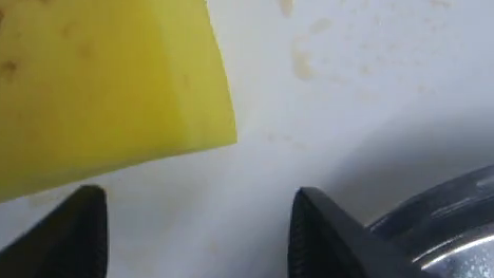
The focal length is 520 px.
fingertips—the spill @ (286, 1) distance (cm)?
Close to 10.7 cm.

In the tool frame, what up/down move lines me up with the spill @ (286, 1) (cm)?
You'd move 4.2 cm up.

